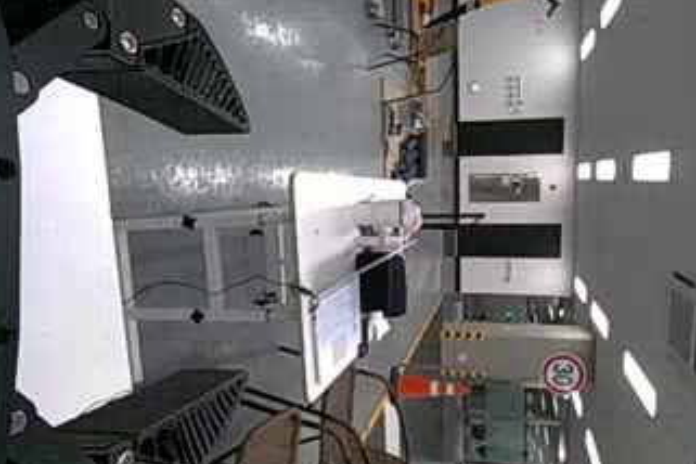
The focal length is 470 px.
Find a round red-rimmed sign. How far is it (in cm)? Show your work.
Location: (564, 374)
Endpoints: (540, 374), (586, 374)
Size in the image = 586 - 540 = 46 px
Real size ≈ 48.3 cm
Distance from the camera = focal length × real size / size in the image = 470 × 48.3 / 46 = 493.5 cm
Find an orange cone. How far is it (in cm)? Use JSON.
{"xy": [419, 389], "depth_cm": 488.4}
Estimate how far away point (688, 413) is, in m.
3.83
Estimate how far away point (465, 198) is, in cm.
958.0
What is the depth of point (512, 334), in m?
7.68
